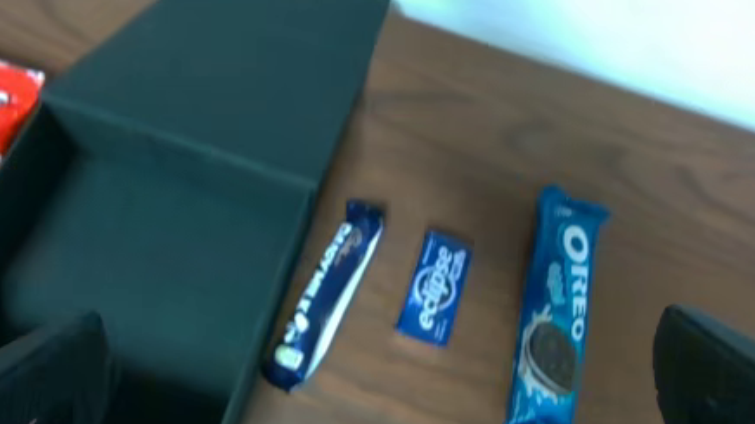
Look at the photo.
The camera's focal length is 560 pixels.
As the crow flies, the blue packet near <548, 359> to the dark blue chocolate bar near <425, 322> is 3.5 inches.
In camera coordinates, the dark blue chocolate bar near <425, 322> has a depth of 16.1 inches.
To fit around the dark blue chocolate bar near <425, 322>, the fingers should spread 1.4 inches.
